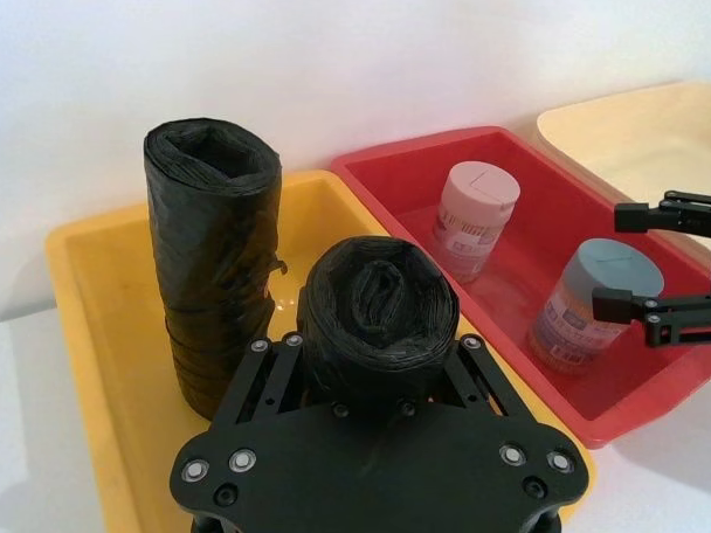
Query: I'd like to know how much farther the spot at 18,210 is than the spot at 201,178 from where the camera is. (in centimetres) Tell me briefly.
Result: The spot at 18,210 is farther from the camera than the spot at 201,178 by 9.0 cm.
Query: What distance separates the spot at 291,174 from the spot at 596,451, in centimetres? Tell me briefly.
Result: The estimated distance from the spot at 596,451 to the spot at 291,174 is 27.8 cm.
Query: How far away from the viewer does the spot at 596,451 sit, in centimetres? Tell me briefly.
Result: The camera is separated from the spot at 596,451 by 30.1 cm.
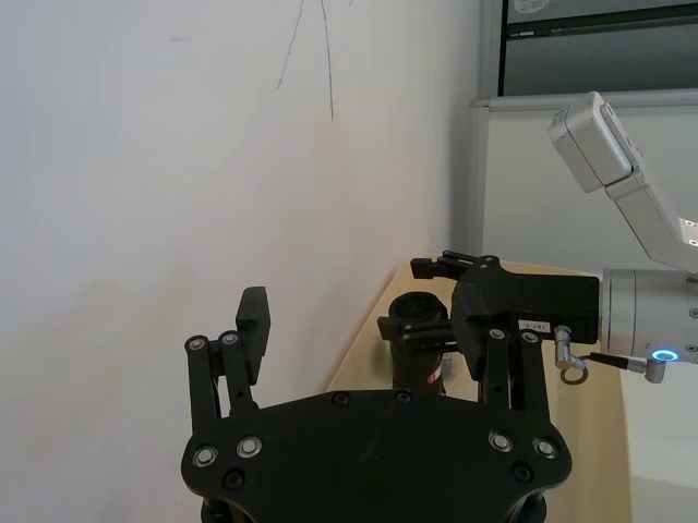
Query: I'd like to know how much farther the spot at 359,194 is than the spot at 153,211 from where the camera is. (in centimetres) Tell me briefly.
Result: The spot at 359,194 is farther from the camera than the spot at 153,211 by 25.9 cm.
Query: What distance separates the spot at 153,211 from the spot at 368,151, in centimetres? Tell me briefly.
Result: The estimated distance from the spot at 368,151 to the spot at 153,211 is 31.4 cm.
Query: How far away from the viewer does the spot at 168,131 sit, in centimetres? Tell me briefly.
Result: The camera is separated from the spot at 168,131 by 24.3 cm.
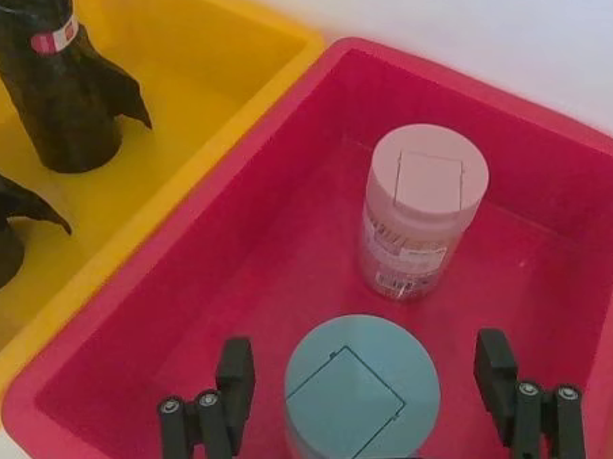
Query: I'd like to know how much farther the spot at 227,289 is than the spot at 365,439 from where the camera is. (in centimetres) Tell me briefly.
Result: The spot at 227,289 is farther from the camera than the spot at 365,439 by 11.8 cm.
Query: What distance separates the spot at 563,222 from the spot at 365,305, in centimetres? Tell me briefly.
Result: The estimated distance from the spot at 365,305 to the spot at 563,222 is 12.3 cm.
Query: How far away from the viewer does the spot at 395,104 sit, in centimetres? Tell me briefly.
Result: The camera is separated from the spot at 395,104 by 29.8 cm.
